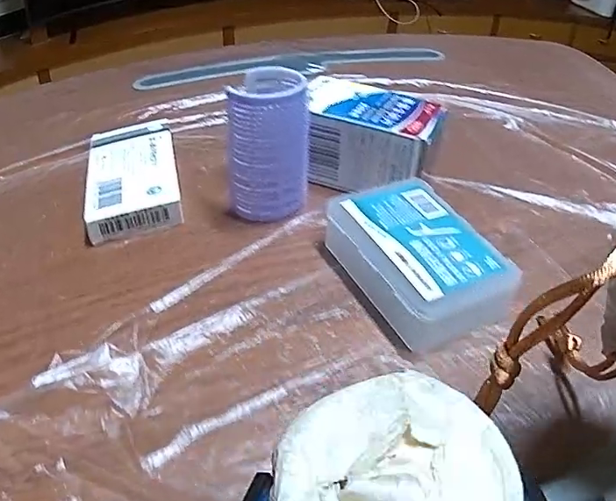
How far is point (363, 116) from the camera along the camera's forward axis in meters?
0.27

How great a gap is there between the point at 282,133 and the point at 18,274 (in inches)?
5.70

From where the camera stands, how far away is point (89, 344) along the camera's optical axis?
0.21m

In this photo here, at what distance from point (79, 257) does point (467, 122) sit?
0.865 feet

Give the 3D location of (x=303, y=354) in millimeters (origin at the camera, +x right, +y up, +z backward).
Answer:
(-2, -40, -206)

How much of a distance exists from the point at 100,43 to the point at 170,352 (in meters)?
1.52

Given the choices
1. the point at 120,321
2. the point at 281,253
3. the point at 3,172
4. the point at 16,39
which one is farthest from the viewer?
the point at 16,39

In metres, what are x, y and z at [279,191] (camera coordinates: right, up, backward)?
(-0.014, 0.028, -0.259)

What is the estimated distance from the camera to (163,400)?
0.621ft

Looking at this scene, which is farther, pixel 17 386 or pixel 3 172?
pixel 3 172

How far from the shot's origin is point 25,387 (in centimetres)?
19.2

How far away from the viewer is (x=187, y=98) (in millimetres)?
380

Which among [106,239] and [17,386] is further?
[106,239]

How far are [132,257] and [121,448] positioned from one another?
4.03 inches

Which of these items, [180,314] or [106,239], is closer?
[180,314]

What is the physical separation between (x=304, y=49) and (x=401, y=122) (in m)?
0.24

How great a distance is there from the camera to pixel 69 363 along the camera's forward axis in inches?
7.94

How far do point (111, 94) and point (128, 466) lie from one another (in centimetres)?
31.8

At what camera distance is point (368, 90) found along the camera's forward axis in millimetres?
288

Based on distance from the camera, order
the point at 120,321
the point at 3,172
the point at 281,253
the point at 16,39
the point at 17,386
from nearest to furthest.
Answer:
the point at 17,386 < the point at 120,321 < the point at 281,253 < the point at 3,172 < the point at 16,39

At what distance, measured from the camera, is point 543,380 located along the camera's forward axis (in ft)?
0.64

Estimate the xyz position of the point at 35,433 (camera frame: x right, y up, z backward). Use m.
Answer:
(-0.104, -0.062, -0.176)

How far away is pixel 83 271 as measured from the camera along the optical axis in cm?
24.3
